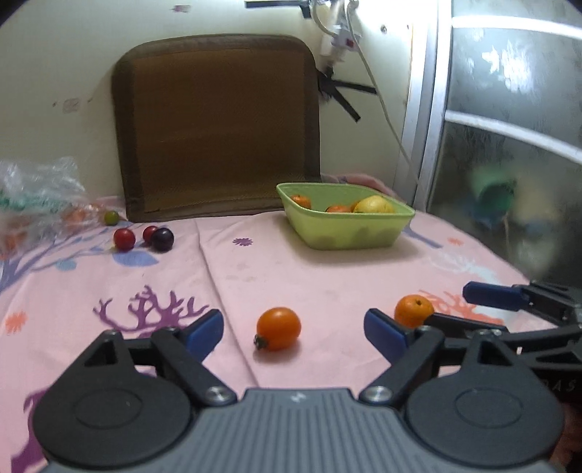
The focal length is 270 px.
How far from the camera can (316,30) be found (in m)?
0.418

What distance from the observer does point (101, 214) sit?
0.361 metres

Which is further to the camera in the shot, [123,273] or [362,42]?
[362,42]

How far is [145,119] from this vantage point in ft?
1.212

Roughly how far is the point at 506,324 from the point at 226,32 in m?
0.606

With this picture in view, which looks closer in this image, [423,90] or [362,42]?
[362,42]

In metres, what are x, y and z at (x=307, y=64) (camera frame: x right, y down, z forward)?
(0.016, -0.363, 0.439)

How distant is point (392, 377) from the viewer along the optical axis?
0.065 meters

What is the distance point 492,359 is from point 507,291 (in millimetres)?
120

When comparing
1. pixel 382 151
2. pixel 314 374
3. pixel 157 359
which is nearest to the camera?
pixel 157 359

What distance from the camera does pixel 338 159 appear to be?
1.912 feet

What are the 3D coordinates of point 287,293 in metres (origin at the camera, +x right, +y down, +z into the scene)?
(-0.011, 0.039, 0.250)

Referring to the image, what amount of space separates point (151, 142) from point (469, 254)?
55.9 centimetres

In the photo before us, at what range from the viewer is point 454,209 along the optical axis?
592mm

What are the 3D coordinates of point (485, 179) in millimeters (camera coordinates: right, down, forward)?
(421, -163, 494)

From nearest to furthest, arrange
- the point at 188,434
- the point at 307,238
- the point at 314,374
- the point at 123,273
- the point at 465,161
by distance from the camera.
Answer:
the point at 188,434, the point at 314,374, the point at 123,273, the point at 307,238, the point at 465,161

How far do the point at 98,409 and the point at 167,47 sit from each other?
50.5 cm

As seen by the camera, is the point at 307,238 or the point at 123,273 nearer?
the point at 123,273

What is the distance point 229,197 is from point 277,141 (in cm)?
14.1

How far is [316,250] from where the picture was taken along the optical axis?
1.102ft

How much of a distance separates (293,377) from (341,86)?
0.557 m

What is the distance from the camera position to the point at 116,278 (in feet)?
0.770

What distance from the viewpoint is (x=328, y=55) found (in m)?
0.427
